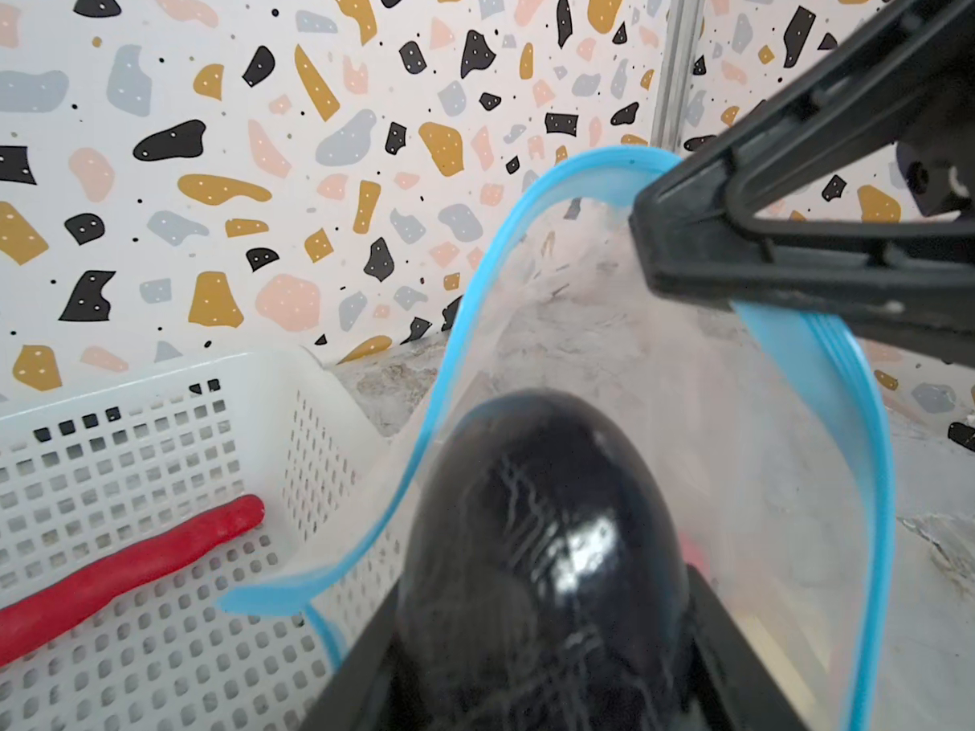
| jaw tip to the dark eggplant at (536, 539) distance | 4 cm |
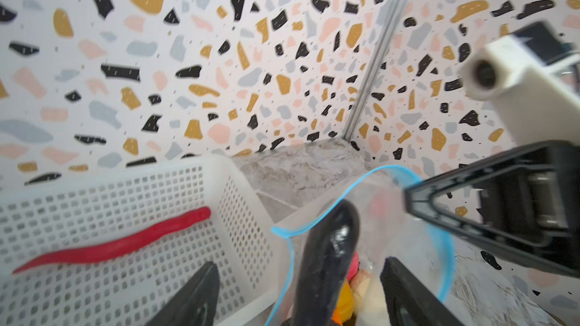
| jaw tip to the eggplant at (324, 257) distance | 10 cm |
